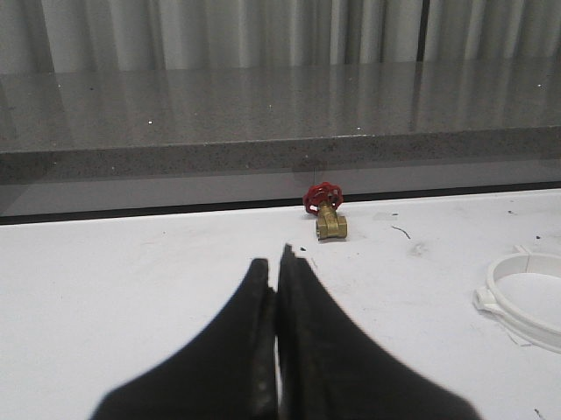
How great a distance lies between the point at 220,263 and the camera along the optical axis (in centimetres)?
46.4

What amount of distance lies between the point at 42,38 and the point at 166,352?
40.34 inches

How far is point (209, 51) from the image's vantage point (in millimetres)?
1133

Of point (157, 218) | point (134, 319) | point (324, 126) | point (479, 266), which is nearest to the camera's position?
point (134, 319)

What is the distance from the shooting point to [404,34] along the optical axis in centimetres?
112.7

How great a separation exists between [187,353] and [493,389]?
31.6 cm

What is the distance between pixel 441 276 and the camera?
43.6cm

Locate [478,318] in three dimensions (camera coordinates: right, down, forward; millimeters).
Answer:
(172, 112, 378)

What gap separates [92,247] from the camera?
49.9 centimetres

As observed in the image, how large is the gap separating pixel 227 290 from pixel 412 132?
12.52 inches

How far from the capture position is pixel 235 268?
0.456 meters

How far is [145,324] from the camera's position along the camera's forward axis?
381mm

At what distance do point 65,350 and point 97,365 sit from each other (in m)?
0.037

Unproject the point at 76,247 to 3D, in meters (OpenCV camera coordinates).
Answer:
(-0.236, 0.065, 0.500)

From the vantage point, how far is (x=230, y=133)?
22.80 inches

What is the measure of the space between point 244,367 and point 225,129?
21.57 inches

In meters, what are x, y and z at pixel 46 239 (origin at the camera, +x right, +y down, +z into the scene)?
(-0.281, 0.058, 0.518)

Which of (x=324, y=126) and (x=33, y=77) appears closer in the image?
(x=324, y=126)

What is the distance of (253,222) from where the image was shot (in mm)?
547

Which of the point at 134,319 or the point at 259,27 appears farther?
the point at 259,27

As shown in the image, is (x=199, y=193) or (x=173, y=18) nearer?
(x=199, y=193)

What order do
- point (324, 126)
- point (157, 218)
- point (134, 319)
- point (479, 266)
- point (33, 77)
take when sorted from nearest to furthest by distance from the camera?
point (134, 319) < point (479, 266) < point (157, 218) < point (324, 126) < point (33, 77)

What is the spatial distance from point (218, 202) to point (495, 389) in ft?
1.259
